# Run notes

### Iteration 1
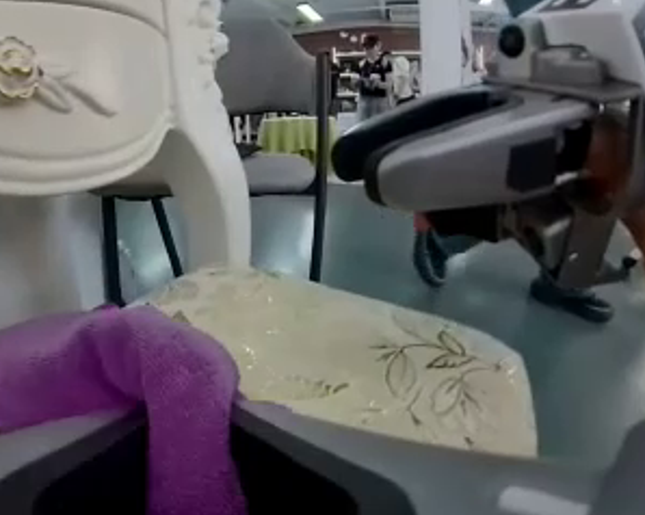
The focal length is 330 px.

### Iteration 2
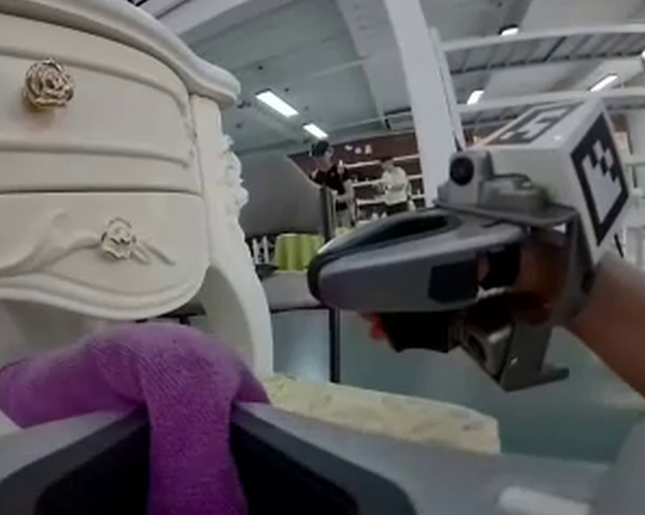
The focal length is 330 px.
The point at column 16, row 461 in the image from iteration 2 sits 4.6 cm from the camera.
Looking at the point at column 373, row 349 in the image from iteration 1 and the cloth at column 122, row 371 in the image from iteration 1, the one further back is the point at column 373, row 349 in the image from iteration 1.
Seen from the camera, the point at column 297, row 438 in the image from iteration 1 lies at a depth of 8.3 cm.
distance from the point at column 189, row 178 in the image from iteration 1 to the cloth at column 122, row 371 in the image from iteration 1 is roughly 23.2 cm
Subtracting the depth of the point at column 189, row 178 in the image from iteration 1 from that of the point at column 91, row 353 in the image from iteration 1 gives -19.3 cm.
